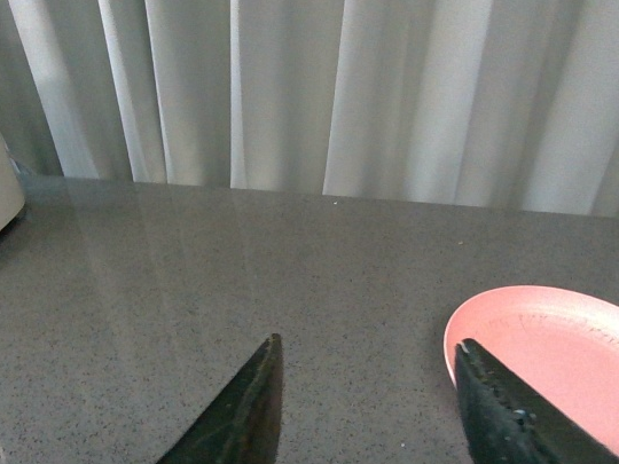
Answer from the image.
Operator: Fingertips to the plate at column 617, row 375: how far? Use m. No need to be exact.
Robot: 0.42 m
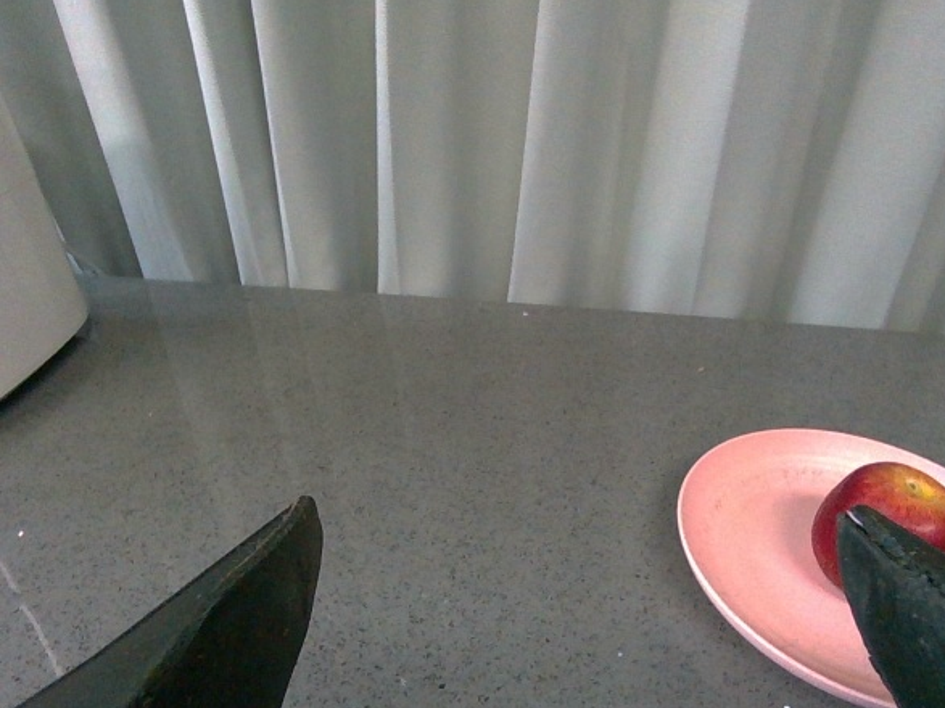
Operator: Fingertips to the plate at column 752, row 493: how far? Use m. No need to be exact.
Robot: 0.40 m
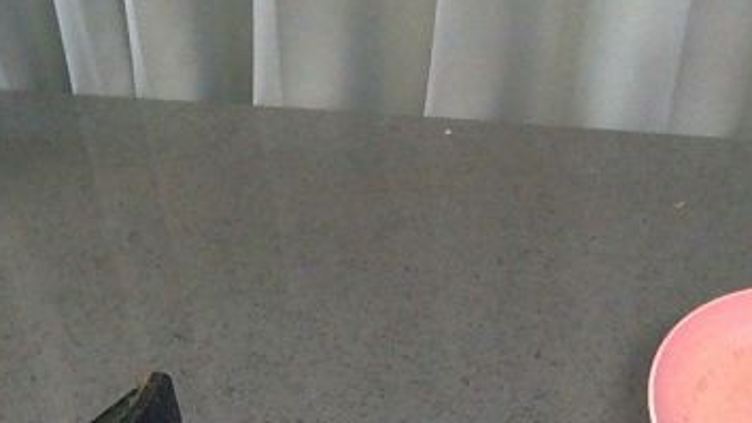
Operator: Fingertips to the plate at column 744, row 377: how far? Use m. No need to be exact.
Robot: 0.40 m
